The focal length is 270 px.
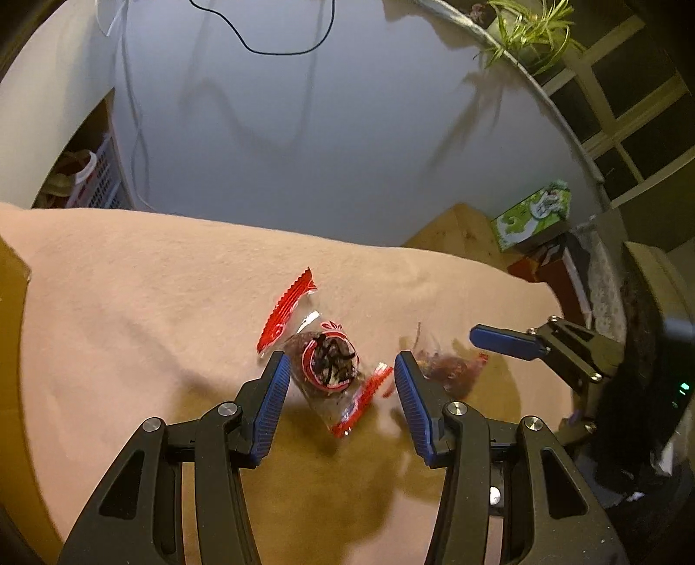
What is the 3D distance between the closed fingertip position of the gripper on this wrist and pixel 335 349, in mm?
5

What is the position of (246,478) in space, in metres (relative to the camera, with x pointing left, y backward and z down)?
(0.054, -0.115, 0.107)

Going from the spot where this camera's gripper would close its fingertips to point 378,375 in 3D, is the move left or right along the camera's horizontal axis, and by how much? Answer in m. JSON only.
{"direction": "right", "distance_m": 0.023}

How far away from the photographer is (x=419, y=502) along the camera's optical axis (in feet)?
0.491

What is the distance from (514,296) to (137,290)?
373 mm

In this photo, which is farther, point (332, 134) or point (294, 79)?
point (332, 134)

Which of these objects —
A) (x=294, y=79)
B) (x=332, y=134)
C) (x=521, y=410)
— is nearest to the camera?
(x=521, y=410)

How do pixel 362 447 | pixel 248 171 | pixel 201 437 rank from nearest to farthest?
pixel 201 437 < pixel 362 447 < pixel 248 171

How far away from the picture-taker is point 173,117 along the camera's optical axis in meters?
0.392

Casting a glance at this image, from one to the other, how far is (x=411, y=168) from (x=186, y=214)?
0.681 meters

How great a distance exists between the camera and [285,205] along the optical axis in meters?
0.741

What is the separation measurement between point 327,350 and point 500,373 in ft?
0.665

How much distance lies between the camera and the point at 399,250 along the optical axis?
0.221 m

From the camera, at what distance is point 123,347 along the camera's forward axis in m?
0.109

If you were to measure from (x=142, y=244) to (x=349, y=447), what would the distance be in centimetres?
18.3

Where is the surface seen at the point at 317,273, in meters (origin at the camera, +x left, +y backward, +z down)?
(0.016, -0.178, -0.010)

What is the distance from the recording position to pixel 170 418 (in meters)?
0.110

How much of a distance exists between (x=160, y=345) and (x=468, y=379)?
0.194 metres

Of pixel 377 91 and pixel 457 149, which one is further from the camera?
pixel 457 149

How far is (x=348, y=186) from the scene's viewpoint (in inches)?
26.47

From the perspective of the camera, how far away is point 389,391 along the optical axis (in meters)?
0.170

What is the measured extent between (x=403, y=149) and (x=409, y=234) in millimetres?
402

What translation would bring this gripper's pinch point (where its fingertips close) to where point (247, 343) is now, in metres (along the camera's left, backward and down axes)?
(0.054, -0.013, -0.003)

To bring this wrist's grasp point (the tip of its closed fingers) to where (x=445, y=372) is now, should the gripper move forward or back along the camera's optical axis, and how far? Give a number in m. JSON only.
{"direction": "forward", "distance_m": 0.028}

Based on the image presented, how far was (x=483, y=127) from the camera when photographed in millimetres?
456

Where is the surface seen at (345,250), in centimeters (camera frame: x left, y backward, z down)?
(-0.3, -19.5, -2.8)
